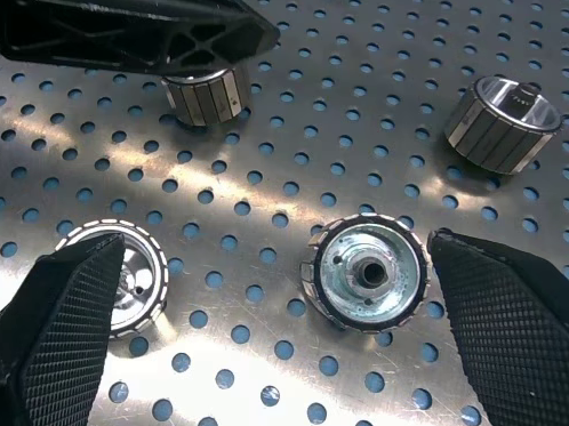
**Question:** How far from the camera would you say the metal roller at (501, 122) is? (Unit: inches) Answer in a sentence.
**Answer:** The metal roller at (501, 122) lies at roughly 6.9 in from the camera.

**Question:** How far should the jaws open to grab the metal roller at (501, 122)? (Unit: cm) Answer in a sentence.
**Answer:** The real width of the metal roller at (501, 122) is roughly 3.7 cm.

